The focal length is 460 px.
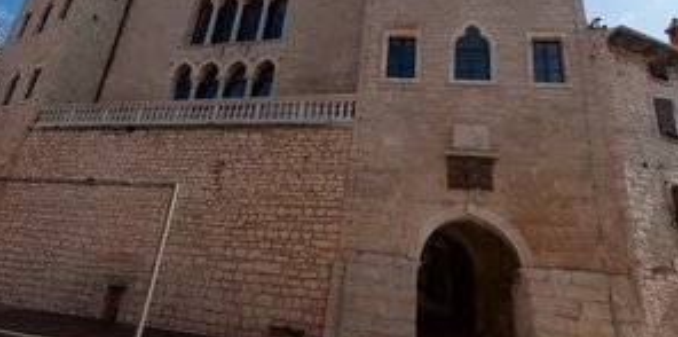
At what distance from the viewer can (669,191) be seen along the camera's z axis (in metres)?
11.5

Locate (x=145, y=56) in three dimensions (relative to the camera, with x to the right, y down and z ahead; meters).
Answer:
(-7.72, -4.87, 20.25)

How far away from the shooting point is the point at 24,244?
51.6ft

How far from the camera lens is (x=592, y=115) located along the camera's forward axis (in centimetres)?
1112

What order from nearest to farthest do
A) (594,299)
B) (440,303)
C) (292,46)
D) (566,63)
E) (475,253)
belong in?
1. (594,299)
2. (566,63)
3. (475,253)
4. (292,46)
5. (440,303)

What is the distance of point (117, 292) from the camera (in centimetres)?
1387

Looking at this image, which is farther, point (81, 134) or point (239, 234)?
point (81, 134)

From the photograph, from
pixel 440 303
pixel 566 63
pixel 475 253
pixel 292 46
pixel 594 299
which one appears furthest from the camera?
pixel 440 303

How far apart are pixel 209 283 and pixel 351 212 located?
156 inches

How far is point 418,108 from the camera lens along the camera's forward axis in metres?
12.3

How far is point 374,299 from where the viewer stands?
10.9 metres

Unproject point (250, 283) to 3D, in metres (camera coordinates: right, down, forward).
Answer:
(-1.93, 2.66, 12.10)

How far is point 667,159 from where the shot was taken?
11.9 meters

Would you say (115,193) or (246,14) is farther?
(246,14)

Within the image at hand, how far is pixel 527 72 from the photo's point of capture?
11.9m

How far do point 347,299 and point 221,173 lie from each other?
16.9 feet

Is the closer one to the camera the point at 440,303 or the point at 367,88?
the point at 367,88

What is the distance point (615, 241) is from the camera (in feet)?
33.0

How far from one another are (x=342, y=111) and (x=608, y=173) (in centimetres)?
725

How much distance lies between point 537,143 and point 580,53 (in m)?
3.14

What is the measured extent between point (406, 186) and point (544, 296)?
13.5 ft

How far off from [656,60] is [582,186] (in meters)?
6.24

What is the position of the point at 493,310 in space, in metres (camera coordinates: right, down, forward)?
(4.66, 4.06, 13.29)
